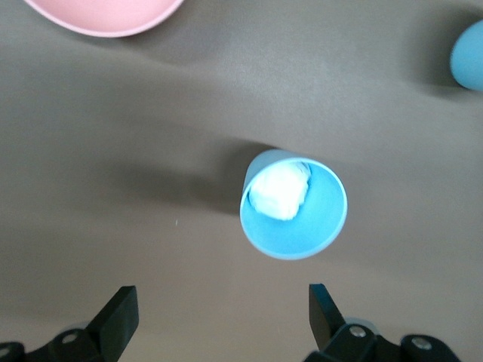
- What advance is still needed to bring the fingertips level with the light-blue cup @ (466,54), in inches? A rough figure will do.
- 3 in or so.
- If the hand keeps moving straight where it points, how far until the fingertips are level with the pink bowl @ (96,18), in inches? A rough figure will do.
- 3 in ahead.
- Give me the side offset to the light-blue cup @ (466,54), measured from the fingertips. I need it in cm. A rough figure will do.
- For the light-blue cup @ (466,54): 19 cm to the right.
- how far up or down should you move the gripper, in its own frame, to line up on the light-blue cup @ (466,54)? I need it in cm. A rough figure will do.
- The TCP, moving up or down in the gripper's frame to center on the light-blue cup @ (466,54), needs to go 15 cm up.
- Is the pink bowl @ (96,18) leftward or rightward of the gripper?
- Confirmed: left.
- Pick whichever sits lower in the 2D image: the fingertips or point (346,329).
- Point (346,329) is lower in the 2D image.
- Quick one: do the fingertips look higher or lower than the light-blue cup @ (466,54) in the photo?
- In the photo, the fingertips appear lower than the light-blue cup @ (466,54).
